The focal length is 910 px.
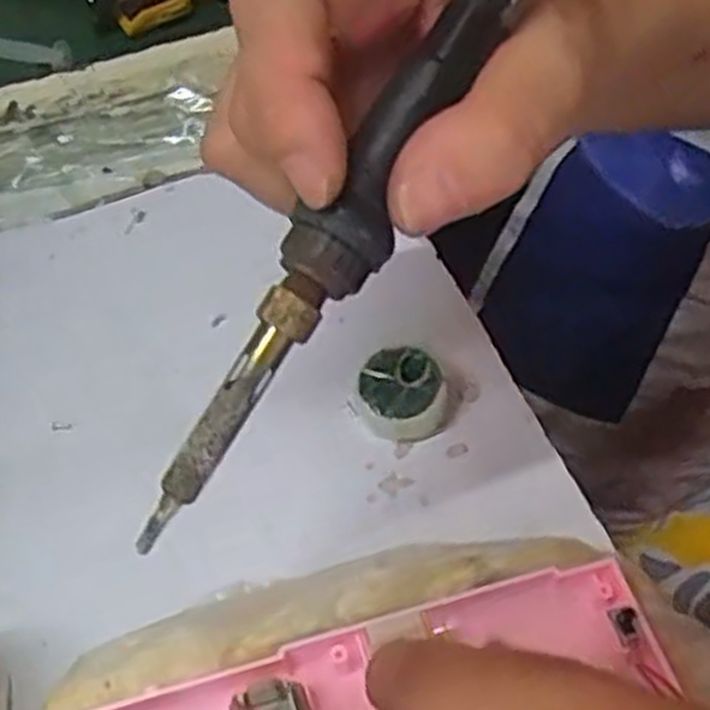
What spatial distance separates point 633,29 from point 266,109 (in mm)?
132

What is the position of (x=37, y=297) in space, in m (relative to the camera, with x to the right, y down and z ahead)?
(-0.134, -0.024, 0.375)

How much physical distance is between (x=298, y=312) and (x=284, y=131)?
38 mm

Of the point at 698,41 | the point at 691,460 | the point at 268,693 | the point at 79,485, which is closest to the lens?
the point at 268,693

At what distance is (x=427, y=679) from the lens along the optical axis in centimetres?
18.7

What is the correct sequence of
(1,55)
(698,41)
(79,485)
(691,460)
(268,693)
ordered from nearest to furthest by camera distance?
(268,693), (698,41), (79,485), (1,55), (691,460)

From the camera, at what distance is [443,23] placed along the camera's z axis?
20.1 cm

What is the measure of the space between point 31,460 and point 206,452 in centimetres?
17.1

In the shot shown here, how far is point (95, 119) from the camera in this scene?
0.421 metres

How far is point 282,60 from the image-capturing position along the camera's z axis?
0.175m

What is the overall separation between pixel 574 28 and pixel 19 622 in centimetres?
24.4

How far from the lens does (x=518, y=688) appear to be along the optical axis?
17.3 cm

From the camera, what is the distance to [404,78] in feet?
0.643

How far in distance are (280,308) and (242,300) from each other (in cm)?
18.0

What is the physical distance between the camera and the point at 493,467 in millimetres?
326

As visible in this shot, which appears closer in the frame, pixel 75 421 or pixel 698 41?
pixel 698 41

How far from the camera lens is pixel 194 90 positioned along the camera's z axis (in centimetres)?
42.4

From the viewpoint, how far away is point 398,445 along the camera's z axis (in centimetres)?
33.0

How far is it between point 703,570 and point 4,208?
33.6 centimetres

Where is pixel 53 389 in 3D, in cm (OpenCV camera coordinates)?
(-11.9, 1.4, 35.2)

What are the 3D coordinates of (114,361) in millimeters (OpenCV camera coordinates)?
(-97, 2, 362)

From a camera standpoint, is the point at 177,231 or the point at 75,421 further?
the point at 177,231
